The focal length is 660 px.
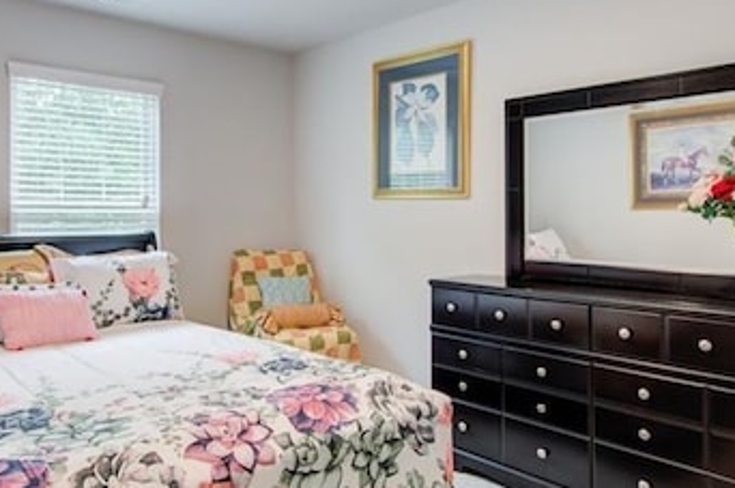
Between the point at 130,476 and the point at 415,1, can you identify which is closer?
the point at 130,476

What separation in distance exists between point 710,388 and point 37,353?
2557mm

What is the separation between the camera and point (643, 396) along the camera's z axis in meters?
2.73

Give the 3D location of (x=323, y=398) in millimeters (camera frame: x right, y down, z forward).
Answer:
(-146, 477, 2091)

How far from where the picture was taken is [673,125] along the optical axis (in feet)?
9.89

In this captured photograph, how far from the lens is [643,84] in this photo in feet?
10.0

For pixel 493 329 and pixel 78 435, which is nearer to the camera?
pixel 78 435

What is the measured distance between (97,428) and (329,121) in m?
3.19

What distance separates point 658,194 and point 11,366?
2780 millimetres

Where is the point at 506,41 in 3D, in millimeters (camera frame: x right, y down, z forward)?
(730, -1093, 3617)

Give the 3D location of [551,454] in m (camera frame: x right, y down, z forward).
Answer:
(0.77, 0.89, 3.01)

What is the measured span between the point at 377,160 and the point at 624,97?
163 centimetres

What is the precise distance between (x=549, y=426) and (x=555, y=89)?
1.63 meters

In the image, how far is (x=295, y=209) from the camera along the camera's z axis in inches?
193

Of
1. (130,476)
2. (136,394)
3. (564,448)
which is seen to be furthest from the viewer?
(564,448)

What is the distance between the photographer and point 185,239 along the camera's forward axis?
14.0ft

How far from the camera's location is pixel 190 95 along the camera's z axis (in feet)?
13.9

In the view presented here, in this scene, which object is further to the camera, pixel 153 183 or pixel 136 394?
pixel 153 183

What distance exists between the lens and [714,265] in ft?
9.61

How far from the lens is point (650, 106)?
3.08 m

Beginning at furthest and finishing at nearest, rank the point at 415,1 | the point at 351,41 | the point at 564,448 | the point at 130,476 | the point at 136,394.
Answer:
the point at 351,41 → the point at 415,1 → the point at 564,448 → the point at 136,394 → the point at 130,476

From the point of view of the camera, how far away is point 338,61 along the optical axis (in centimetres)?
452

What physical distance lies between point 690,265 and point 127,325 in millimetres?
2578
